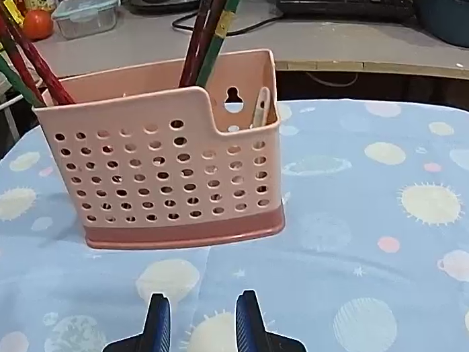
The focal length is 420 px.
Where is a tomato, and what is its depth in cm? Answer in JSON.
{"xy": [36, 21], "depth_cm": 83.9}
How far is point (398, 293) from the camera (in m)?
0.289
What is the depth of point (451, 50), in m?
0.593
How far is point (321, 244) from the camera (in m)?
0.341
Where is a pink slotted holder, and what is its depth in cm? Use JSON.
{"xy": [159, 163], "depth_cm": 31.8}
